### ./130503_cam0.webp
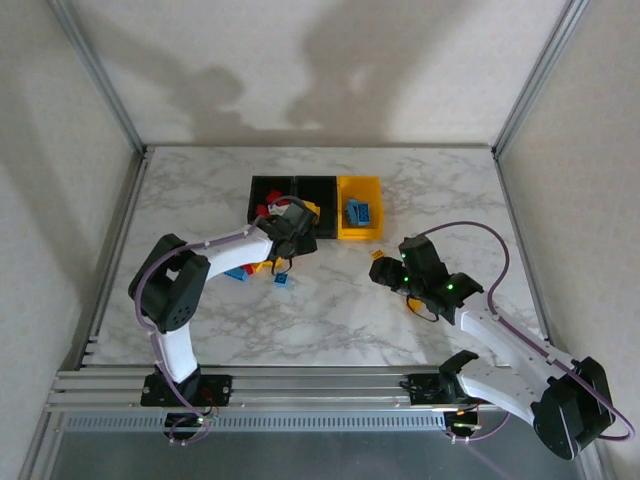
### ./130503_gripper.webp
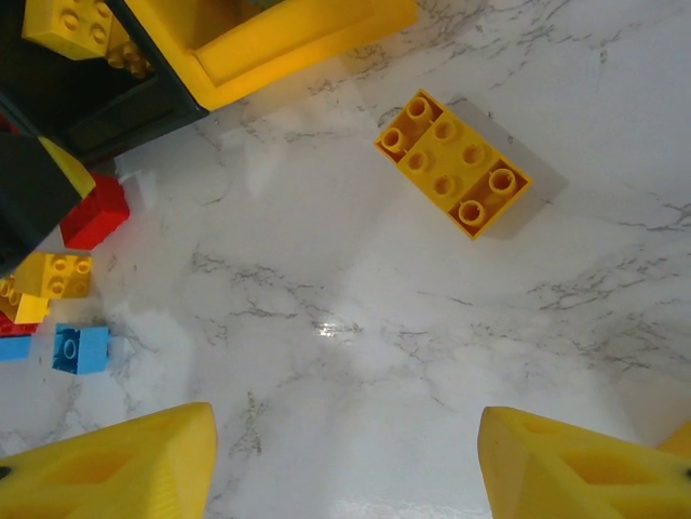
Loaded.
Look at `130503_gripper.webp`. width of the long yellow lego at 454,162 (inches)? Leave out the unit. 1.2
